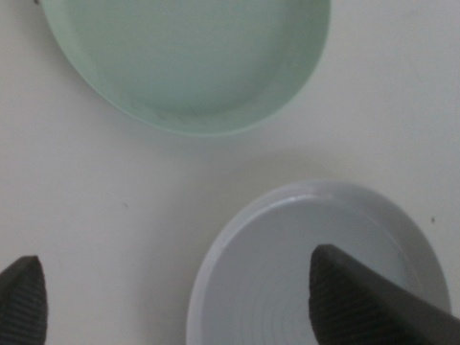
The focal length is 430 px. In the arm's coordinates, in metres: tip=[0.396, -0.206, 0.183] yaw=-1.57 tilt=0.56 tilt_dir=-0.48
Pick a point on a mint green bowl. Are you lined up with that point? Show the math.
Mint green bowl: pixel (198, 63)
Going straight down, the gripper lands at: (108, 255)
Offset right in the picture: about 0.063 m
Offset up in the picture: about 0.126 m
Picture right, in the arm's axes = (cos(yaw), sin(yaw)) = (cos(-1.57), sin(-1.57)) = (0.001, -1.000)
Picture up, in the arm's axes = (-sin(yaw), cos(yaw)) = (1.000, 0.001)
Move = offset right * picture right + offset up * picture up = 0.063 * (0.001, -1.000) + 0.126 * (1.000, 0.001) = (0.126, -0.063) m
Target = tip + move = (0.396, -0.206) + (0.126, -0.063) = (0.522, -0.269) m
Distance to move = sqrt(0.126^2 + (-0.063)^2) = 0.141 m
Lined up (within 0.02 m)? 0.141 >= 0.02, so no
